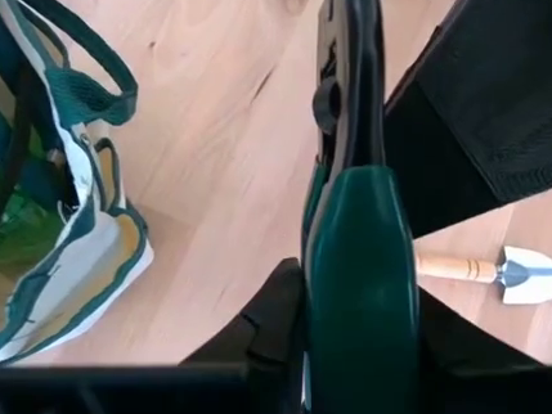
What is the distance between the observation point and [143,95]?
31.4 cm

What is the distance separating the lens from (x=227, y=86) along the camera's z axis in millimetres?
323

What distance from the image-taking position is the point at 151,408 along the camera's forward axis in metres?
0.035

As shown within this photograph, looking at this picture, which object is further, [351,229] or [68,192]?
[68,192]

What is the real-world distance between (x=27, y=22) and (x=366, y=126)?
17.4cm

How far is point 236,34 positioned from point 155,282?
0.198 m

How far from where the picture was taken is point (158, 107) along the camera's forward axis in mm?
314

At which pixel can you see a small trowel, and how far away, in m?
[497,273], 0.330 m

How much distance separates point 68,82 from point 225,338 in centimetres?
14.3

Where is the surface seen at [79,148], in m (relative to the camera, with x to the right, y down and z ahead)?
(-0.078, -0.023, 0.171)

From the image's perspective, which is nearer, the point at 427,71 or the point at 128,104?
the point at 427,71

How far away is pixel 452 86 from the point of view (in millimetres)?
75

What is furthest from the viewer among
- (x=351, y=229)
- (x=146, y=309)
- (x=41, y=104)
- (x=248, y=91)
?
(x=248, y=91)

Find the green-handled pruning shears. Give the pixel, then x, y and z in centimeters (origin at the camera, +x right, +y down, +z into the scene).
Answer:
(359, 252), at (1.4, 0.8, 7.1)

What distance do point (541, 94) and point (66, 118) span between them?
16.2 centimetres

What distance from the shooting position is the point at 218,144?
1.039ft

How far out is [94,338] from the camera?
289 millimetres

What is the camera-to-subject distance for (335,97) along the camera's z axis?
0.084m

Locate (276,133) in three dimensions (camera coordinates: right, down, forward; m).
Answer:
(0.000, -0.057, 0.324)
